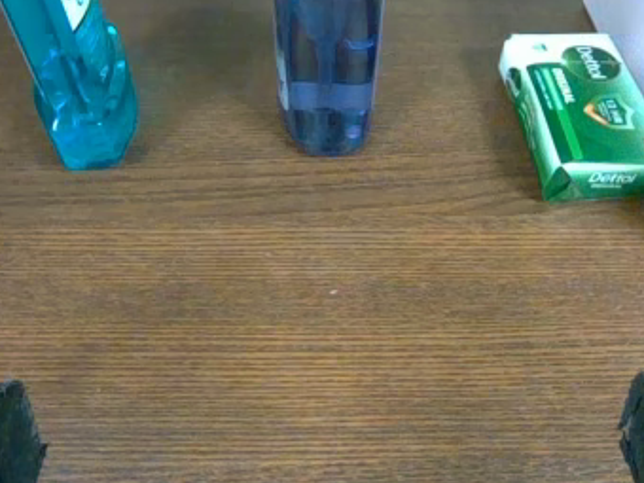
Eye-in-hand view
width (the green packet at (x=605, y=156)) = 2.2 inches
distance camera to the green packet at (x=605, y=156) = 10.2 inches
